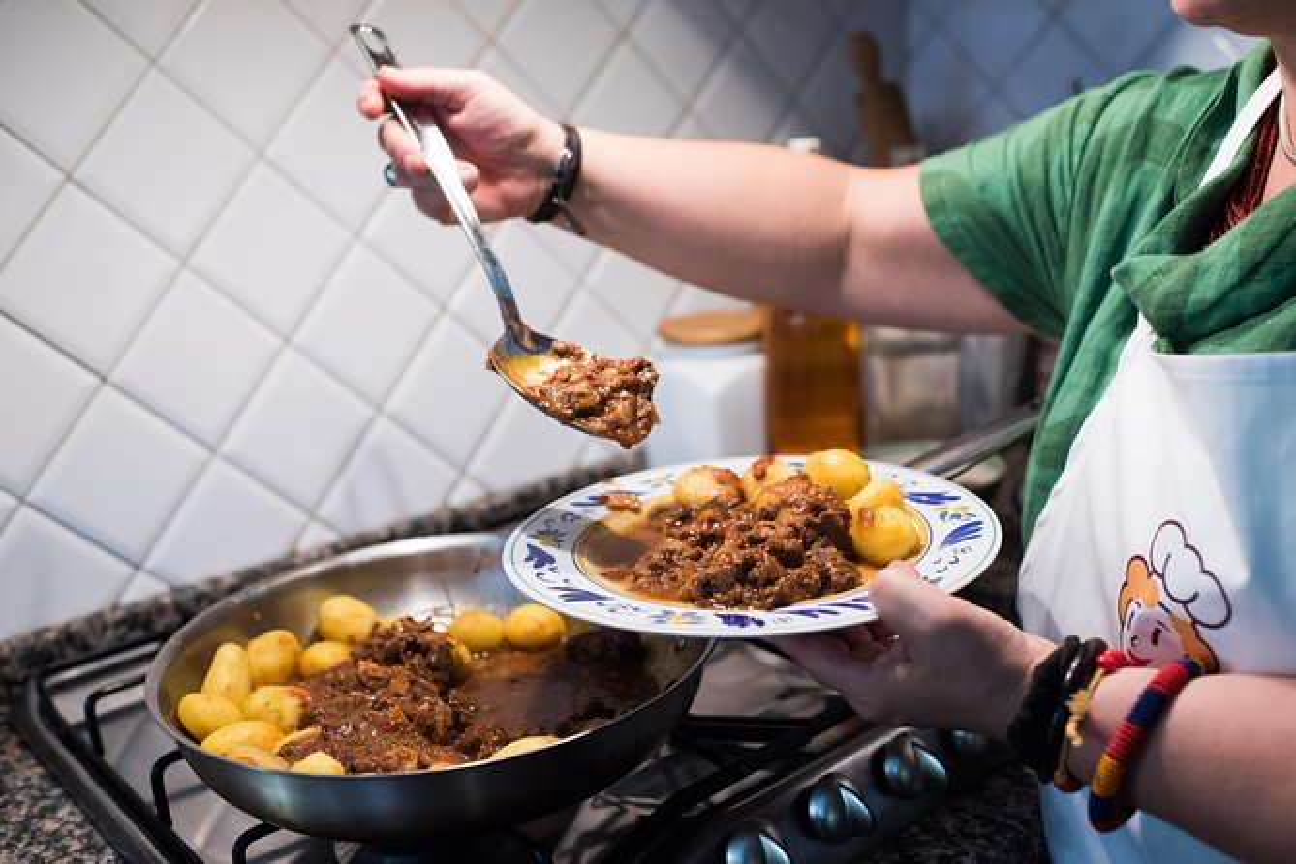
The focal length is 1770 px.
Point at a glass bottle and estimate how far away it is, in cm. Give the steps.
Position in the image: (812, 382)
Endpoints: (804, 312), (820, 448)
Apparent span = sqrt((820 - 804)^2 + (448 - 312)^2) = 137 px
Physical span: about 10.9 cm
Distance = focal length * physical span / apparent span = 1770 * 10.9 / 137 = 140.8 cm
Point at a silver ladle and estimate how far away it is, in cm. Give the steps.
Position in the image: (518, 338)
Endpoints: (367, 24), (572, 427)
Apparent span = sqrt((572 - 367)^2 + (427 - 24)^2) = 452 px
Physical span: about 26.3 cm
Distance = focal length * physical span / apparent span = 1770 * 26.3 / 452 = 103.0 cm
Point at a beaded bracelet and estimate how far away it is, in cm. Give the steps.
Position in the image: (1134, 742)
Endpoints: (1091, 824), (1180, 657)
Apparent span = sqrt((1180 - 1091)^2 + (824 - 657)^2) = 189 px
Physical span: about 8.5 cm
Distance = focal length * physical span / apparent span = 1770 * 8.5 / 189 = 79.6 cm
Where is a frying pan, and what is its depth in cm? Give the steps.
Position in the image: (409, 793)
Endpoints: (150, 673), (673, 727)
Apparent span = sqrt((673 - 150)^2 + (727 - 673)^2) = 526 px
Physical span: about 26.2 cm
Distance = focal length * physical span / apparent span = 1770 * 26.2 / 526 = 88.2 cm
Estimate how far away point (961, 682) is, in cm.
83.5
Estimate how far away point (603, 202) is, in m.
1.133
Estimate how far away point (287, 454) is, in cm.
124.1
